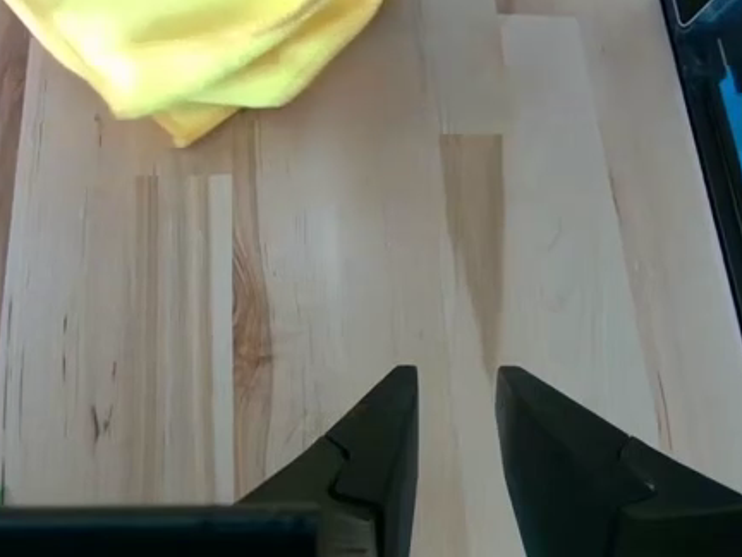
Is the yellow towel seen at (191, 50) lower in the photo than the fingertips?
no
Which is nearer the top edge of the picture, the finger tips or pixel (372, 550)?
the finger tips
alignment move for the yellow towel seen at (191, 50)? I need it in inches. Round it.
left 4 inches, up 3 inches
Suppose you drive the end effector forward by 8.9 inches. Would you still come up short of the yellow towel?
no
